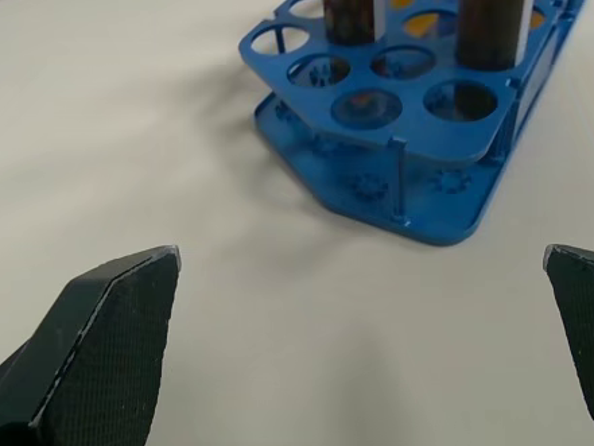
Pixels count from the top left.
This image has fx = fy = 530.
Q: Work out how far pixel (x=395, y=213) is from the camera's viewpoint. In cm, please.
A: Estimated at 21.4 centimeters.
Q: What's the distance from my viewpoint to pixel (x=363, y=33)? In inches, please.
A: It's 9.2 inches away.
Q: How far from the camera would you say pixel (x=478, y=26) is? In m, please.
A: Roughly 0.202 meters from the viewpoint.
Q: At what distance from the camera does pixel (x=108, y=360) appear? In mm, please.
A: It's 71 millimeters away.
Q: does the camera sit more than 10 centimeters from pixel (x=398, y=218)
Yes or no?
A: Yes
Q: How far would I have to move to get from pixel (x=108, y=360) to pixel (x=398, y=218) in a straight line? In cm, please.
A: Somewhere around 15.9 centimeters.
